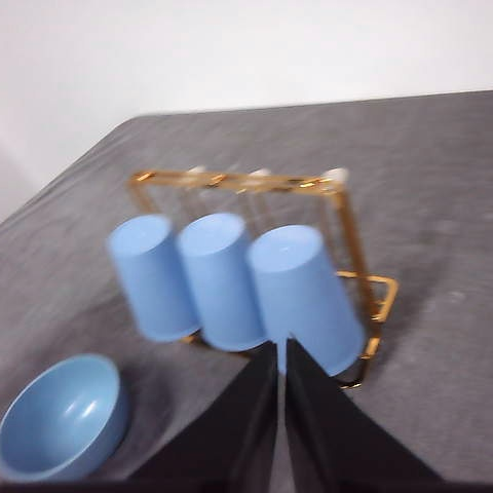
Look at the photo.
With respect to the gripper tips, the lateral displacement of the bowl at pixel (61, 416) is 21.7 cm to the left.
From the wrist cam's viewpoint, getting the tool on the bowl means going down.
From the viewpoint of this photo, the bowl is 46.2 cm away.
